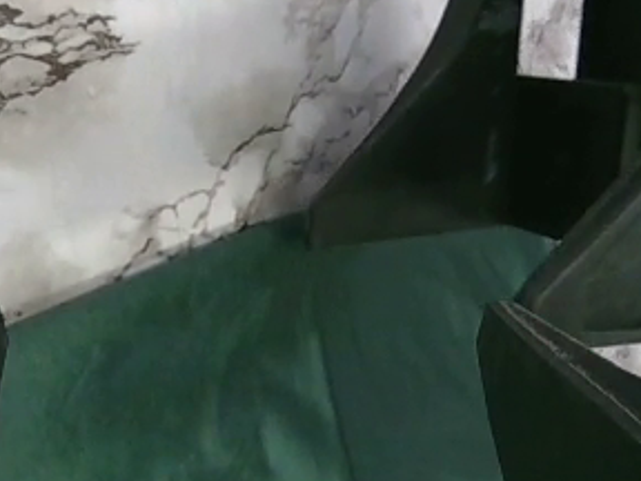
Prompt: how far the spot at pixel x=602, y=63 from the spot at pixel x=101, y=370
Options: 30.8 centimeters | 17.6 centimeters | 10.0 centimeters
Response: 17.6 centimeters

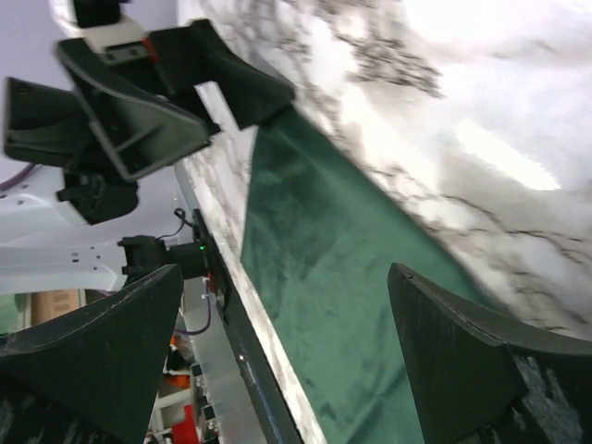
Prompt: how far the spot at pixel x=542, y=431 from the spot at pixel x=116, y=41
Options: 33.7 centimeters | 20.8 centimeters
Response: 33.7 centimeters

